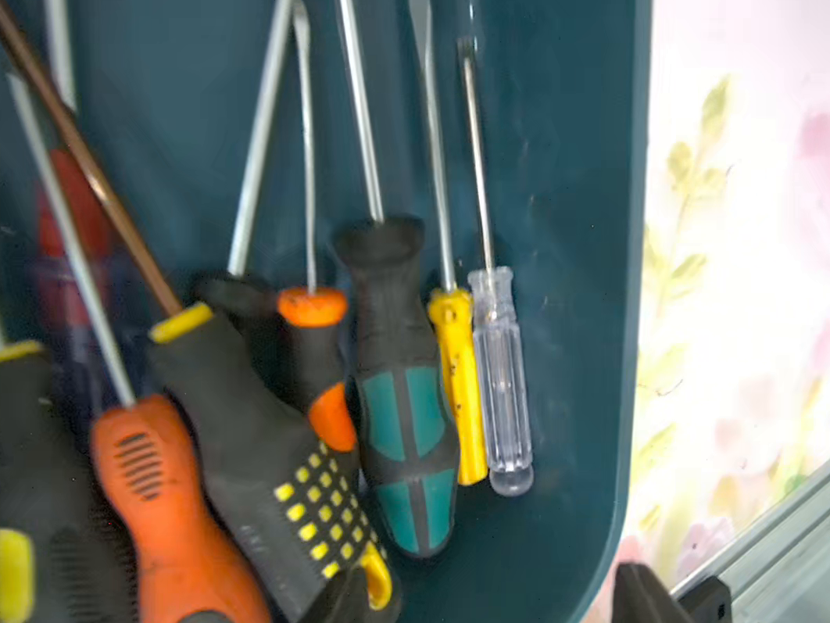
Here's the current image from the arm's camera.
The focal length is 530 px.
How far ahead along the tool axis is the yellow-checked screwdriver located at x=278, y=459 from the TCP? 4.0 cm
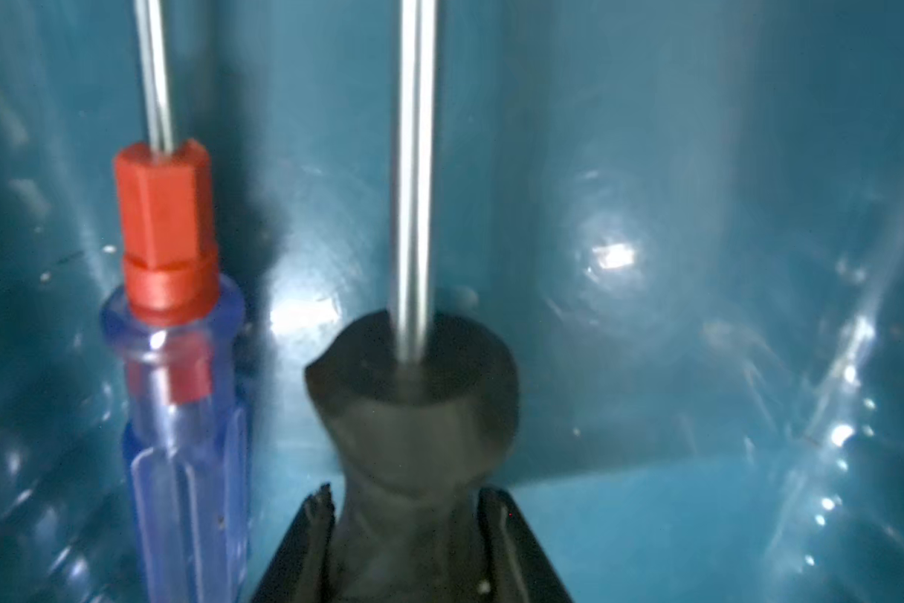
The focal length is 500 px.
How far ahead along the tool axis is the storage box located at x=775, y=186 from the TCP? 1.0 cm
